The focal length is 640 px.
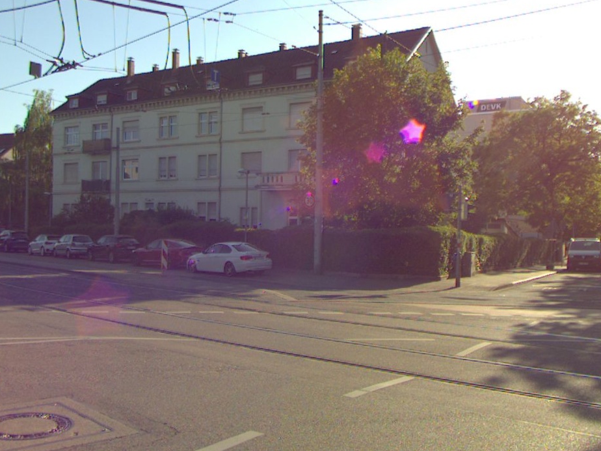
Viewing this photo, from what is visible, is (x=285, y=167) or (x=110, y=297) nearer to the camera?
(x=110, y=297)

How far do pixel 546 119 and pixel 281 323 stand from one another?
5488 cm

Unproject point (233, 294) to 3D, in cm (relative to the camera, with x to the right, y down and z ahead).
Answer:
(-174, 168, 1616)

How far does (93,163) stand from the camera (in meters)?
60.5

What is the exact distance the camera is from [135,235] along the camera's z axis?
127 feet

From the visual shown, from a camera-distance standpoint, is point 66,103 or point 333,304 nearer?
point 333,304

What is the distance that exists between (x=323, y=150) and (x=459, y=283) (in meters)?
10.5

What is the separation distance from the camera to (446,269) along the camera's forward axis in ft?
89.8

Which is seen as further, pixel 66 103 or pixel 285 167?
pixel 66 103

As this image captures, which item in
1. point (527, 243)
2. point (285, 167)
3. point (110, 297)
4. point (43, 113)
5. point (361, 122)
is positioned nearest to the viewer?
point (110, 297)

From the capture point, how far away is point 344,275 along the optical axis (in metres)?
25.0

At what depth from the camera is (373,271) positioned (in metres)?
25.6

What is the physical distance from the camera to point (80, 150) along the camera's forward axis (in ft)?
200

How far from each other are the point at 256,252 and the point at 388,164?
1245cm

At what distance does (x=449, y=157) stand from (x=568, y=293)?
38.2 ft

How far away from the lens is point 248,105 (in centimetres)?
5232

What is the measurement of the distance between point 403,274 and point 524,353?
16.6 meters

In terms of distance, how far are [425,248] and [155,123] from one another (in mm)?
37167

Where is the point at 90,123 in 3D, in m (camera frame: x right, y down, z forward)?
(-20.43, -9.51, 60.61)

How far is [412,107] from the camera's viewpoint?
30.1 metres

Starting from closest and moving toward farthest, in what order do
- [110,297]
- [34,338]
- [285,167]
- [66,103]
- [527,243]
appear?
[34,338] < [110,297] < [527,243] < [285,167] < [66,103]

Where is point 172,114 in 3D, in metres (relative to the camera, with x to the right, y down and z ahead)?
(-11.45, -9.47, 55.99)

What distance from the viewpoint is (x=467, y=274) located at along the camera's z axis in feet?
91.0
